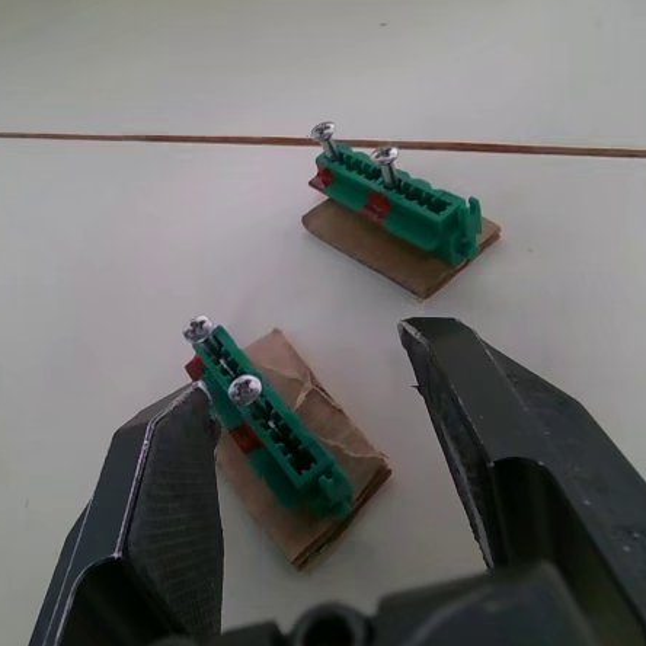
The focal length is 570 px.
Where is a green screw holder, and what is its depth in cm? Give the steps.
Position in the image: (288, 457)
Opposite edges: (189, 341), (337, 515)
Span in pixels = √((337 - 189)² + (515 - 341)²) = 228 px
Actual span ≈ 4.7 cm
Depth = focal length × actual span / span in pixels = 570 × 4.7 / 228 = 11.8 cm
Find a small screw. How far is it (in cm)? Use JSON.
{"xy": [386, 154], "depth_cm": 14.4}
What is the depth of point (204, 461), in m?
0.091
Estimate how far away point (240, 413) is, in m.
0.120
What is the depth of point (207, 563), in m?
0.079
